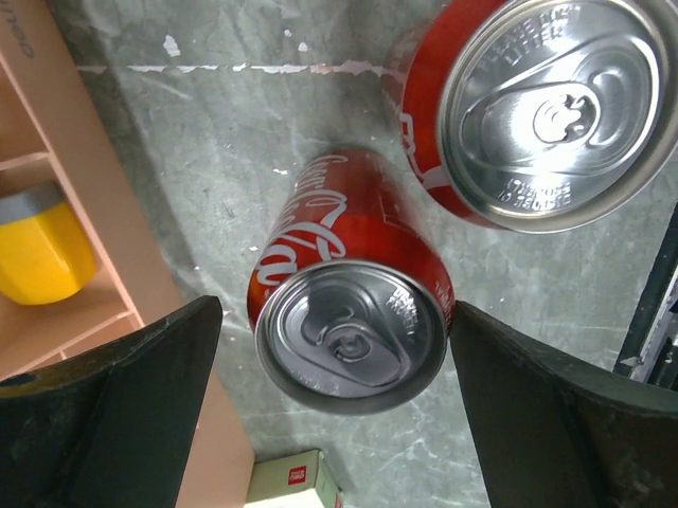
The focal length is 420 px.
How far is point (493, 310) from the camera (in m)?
0.246
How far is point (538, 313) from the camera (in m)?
0.247
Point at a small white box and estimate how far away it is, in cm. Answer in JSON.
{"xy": [290, 482], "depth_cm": 28.3}
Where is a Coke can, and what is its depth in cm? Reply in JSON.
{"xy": [352, 296], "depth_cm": 10.7}
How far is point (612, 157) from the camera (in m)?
0.094
